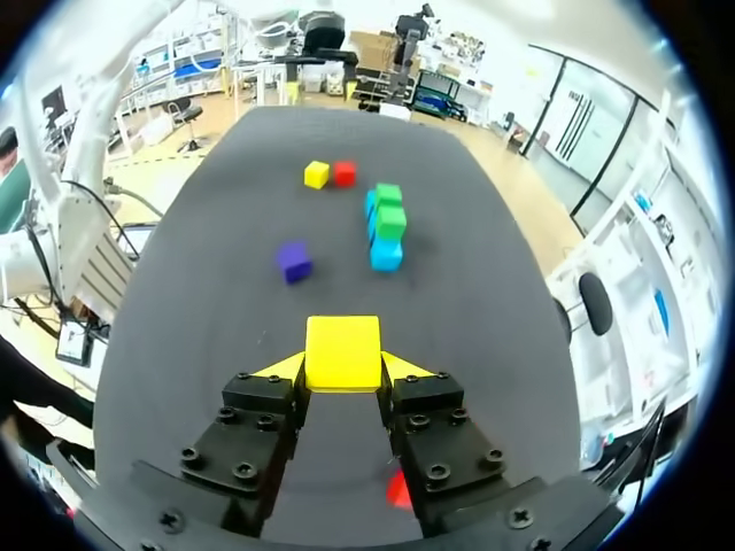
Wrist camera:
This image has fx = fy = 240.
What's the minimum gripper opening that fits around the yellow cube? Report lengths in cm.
Maybe 3.0 cm.
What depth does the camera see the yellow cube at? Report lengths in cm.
About 9.0 cm from the camera.
